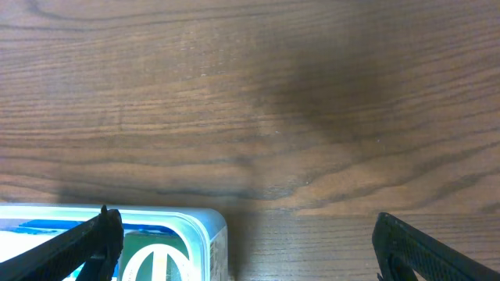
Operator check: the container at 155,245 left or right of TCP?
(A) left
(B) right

A

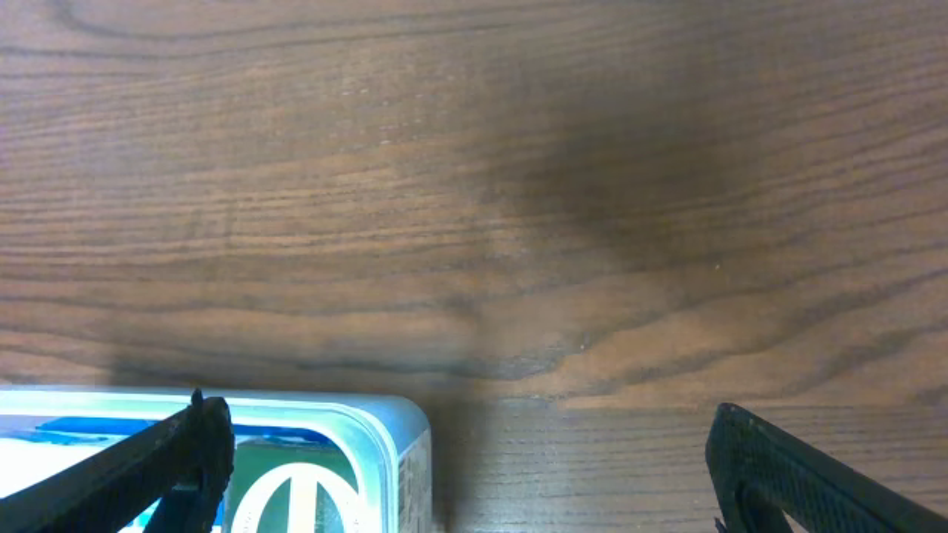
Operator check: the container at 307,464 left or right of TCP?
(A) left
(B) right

A

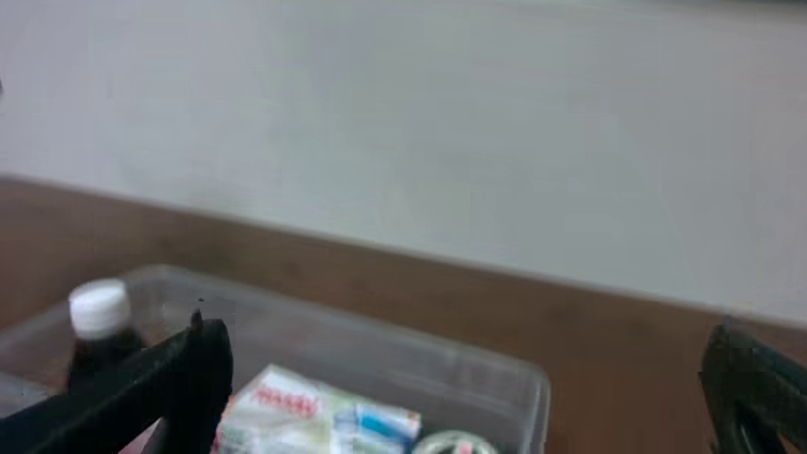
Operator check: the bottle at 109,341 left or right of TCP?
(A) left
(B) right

A

